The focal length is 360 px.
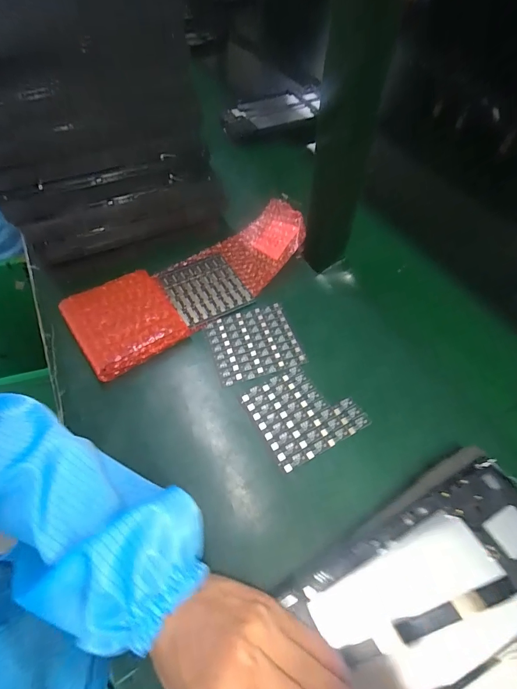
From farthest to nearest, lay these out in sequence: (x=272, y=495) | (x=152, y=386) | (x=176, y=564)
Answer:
(x=152, y=386) → (x=272, y=495) → (x=176, y=564)

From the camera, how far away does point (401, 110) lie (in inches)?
39.00

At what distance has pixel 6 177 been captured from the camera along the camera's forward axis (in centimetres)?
36.0

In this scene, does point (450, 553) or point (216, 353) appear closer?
point (450, 553)

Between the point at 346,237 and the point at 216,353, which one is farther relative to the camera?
the point at 346,237

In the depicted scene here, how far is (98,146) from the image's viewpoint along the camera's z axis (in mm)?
391

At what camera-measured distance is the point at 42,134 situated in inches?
14.17

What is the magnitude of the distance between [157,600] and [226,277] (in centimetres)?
35.9

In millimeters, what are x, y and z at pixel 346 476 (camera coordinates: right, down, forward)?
(80, 120, 324)

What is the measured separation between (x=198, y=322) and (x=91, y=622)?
29.3cm

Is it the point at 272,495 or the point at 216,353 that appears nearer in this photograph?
the point at 272,495

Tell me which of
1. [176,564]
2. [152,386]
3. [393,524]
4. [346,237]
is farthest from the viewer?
[346,237]

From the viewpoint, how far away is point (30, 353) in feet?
2.646

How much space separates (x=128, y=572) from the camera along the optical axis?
23.5 centimetres

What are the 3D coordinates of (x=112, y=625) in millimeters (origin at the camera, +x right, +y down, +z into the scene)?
(-93, 178, 226)

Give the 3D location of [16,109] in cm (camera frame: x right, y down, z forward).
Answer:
(-22.8, -22.2, 33.6)

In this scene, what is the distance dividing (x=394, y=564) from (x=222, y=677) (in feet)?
0.461

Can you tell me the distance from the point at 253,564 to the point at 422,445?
0.628 feet

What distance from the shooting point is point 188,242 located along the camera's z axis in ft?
1.688

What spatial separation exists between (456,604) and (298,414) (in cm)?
18.8

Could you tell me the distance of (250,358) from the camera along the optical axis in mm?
406

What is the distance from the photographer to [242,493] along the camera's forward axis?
1.049 ft

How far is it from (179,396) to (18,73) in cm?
33.2
